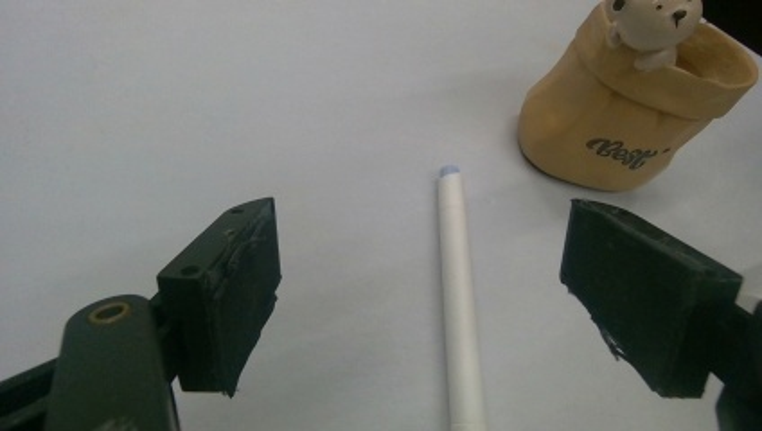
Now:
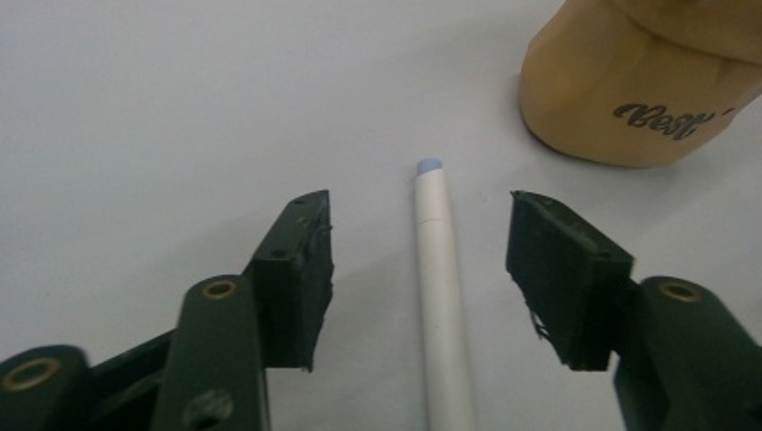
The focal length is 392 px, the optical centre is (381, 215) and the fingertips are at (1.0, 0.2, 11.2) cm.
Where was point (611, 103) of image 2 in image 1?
[585, 137]
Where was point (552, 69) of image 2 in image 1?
[543, 110]
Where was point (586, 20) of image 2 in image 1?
[569, 78]
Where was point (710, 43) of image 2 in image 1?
[651, 100]
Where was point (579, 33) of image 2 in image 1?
[563, 86]
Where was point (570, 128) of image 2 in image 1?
[555, 154]
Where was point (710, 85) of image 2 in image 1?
[652, 129]
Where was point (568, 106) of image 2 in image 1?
[554, 138]
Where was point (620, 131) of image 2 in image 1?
[591, 159]
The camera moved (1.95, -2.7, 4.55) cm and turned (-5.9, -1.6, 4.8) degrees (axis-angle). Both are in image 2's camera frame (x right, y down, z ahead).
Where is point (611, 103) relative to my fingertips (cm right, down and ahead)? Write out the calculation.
Same point in image 1: (585, 137)
Lens distortion: small
With the camera's turn undone = (585, 137) rotated by (5.9, 1.6, -4.8) degrees = (596, 74)
Shift in y = 74 - 103 = -29 px
Pixels from centre = 74 - 215 = -141 px
Depth = (focal length * move down - pixels from centre * move ahead) / shift = (392 * (-2.7) - (-141) * 4.55) / (-29) = (-1058.4 - (-641.55)) / (-29) = -416.85 / (-29) = 14.4 cm
Right of the camera ≈ 8.6 cm
Down from the camera ≈ -4.2 cm
From the fingertips = (right, down, depth) - fingertips = (8.6, -4.2, 14.4) - (1.0, 0.2, 11.2) = (7.6, -4.4, 3.2) cm
Between the fingers? no
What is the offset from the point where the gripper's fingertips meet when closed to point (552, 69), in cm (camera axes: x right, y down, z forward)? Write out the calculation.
Same point in image 1: (543, 110)
Lens distortion: small
With the camera's turn undone = (543, 110) rotated by (5.9, 1.6, -4.8) degrees = (550, 49)
Shift in y = 49 - 69 = -20 px
Pixels from centre = 49 - 215 = -166 px
Depth = (focal length * move down - pixels from centre * move ahead) / shift = (392 * (-2.7) - (-166) * 4.55) / (-20) = (-1058.4 - (-755.3)) / (-20) = -303.1 / (-20) = 15.2 cm
Right of the camera ≈ 6.7 cm
Down from the camera ≈ -5.8 cm
From the fingertips = (right, down, depth) - fingertips = (6.7, -5.8, 15.2) - (1.0, 0.2, 11.2) = (5.7, -6.0, 4.0) cm
Between the fingers? no
